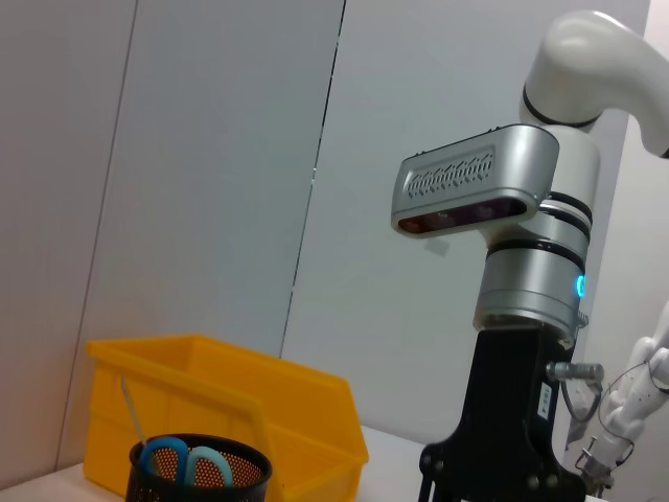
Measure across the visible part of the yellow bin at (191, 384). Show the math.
Actual size ~ 23.1 cm
Opposite edges: (91, 412), (359, 424)
Apparent size = sqrt((359 - 91)**2 + (424 - 412)**2) = 268 px
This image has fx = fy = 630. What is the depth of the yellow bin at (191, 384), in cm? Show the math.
Distance = focal length * actual size / apparent size = 630 * 23.1 / 268 = 54.3 cm
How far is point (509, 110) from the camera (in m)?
0.853
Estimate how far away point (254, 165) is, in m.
0.789
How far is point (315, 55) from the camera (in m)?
0.883
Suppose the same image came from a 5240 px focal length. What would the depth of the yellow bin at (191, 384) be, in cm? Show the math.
Distance = focal length * actual size / apparent size = 5240 * 23.1 / 268 = 451.7 cm
